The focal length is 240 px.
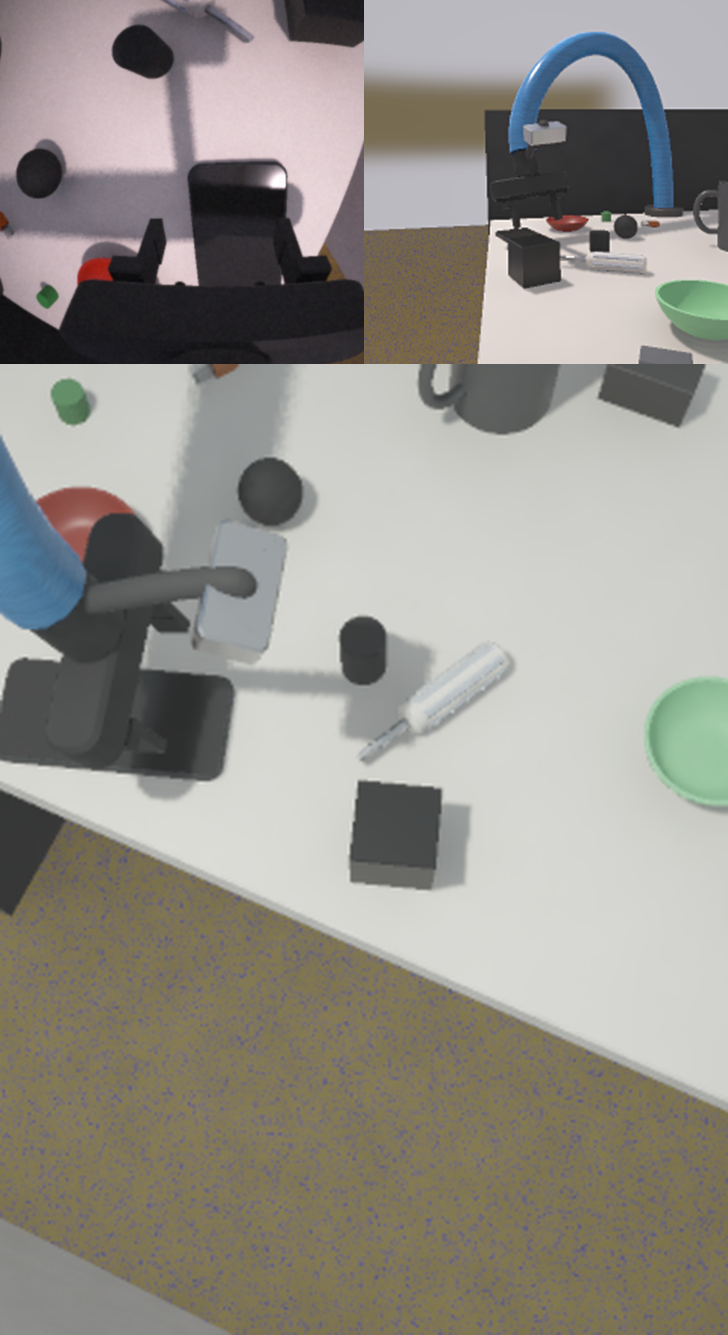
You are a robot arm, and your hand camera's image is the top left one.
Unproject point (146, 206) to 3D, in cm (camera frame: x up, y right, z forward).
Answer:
(-2.0, -2.9, 19.4)

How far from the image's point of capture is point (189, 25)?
153mm

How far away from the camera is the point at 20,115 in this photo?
8.11 inches

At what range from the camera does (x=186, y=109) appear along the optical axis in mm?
169

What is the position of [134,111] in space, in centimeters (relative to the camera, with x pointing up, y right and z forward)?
(5.3, -3.6, 17.8)

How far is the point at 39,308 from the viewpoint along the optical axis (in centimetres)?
27.6

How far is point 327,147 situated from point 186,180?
106 mm

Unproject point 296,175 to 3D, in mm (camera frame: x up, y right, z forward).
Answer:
(6, 81, 160)

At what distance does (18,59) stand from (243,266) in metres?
0.295

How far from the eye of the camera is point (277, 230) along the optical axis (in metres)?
0.133

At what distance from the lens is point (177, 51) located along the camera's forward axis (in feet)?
0.526

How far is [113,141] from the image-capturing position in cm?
18.8

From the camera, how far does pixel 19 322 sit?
360 mm

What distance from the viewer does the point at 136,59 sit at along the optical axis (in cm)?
13.0

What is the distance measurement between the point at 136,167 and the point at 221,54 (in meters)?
0.105
